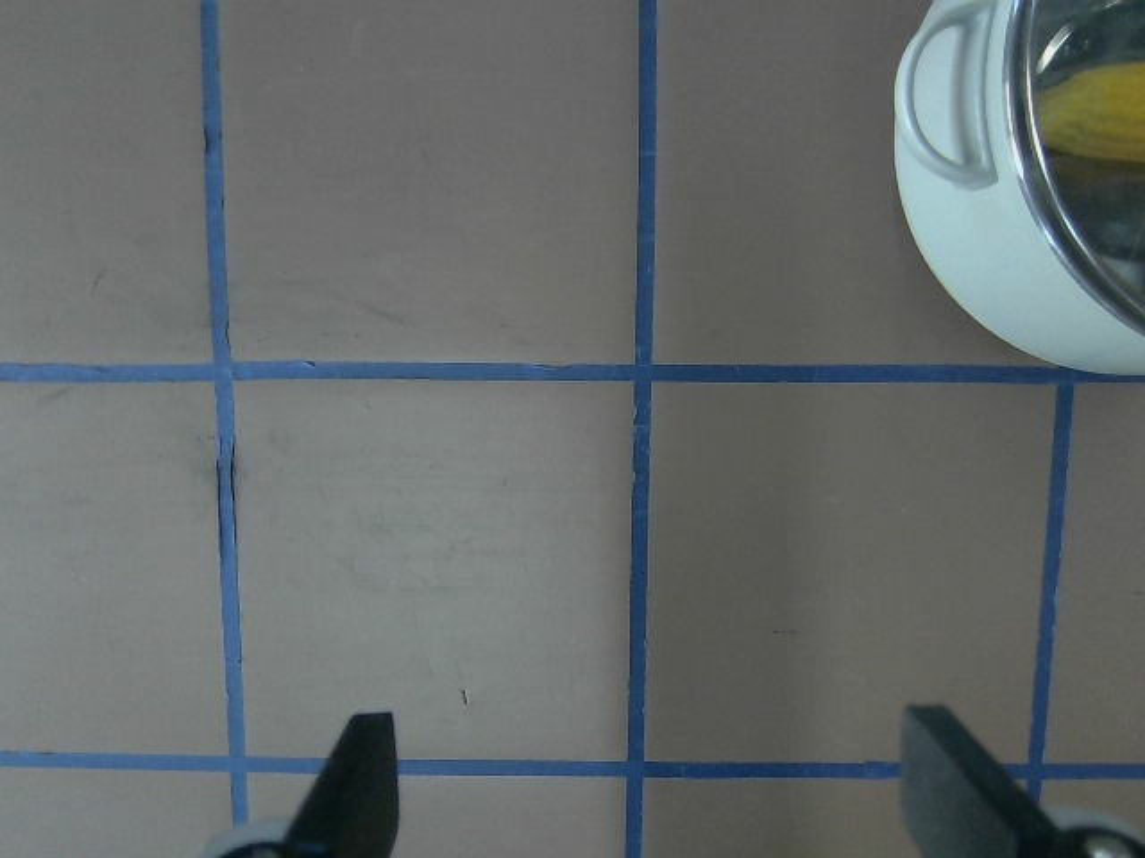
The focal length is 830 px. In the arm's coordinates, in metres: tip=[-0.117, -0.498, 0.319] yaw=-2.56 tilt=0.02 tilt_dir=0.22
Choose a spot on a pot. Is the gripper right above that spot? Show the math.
Pot: pixel (1002, 269)
Spot straight below the gripper: (609, 477)
Gap right in the picture ~ 0.176 m
Gap up in the picture ~ 0.109 m
Picture right, in the arm's axes = (cos(yaw), sin(yaw)) = (cos(-2.56), sin(-2.56)) = (-0.836, -0.549)
Picture up, in the arm's axes = (-sin(yaw), cos(yaw)) = (0.549, -0.836)
Move = gap right * picture right + gap up * picture up = 0.176 * (-0.836, -0.549) + 0.109 * (0.549, -0.836) = (-0.087, -0.188) m
New position = tip + move = (-0.117, -0.498) + (-0.087, -0.188) = (-0.204, -0.686) m
Length of the move = sqrt((-0.087)**2 + (-0.188)**2) = 0.207 m
Lined up (within 0.02 m)? 0.207 >= 0.02, so no
